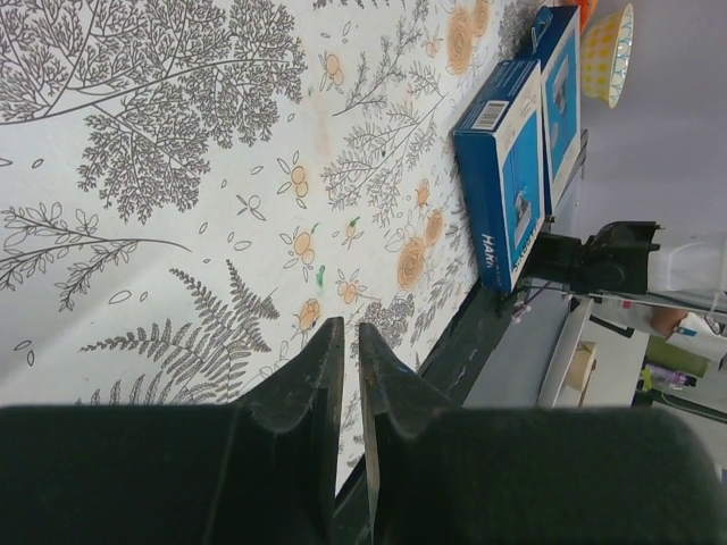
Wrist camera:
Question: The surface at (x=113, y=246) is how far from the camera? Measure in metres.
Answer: 0.161

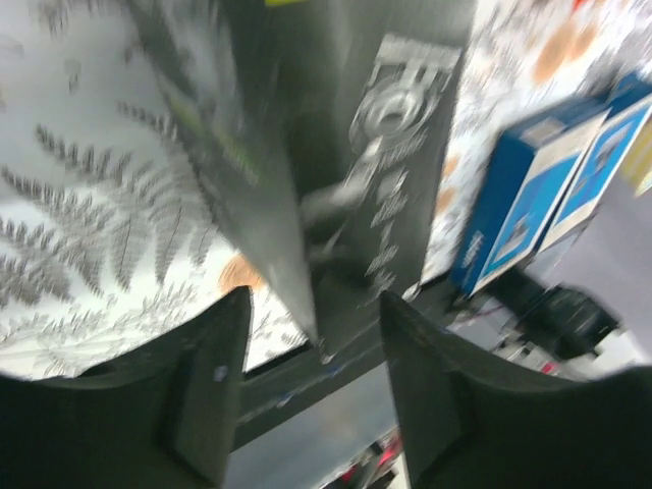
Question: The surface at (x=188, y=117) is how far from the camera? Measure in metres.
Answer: 0.139

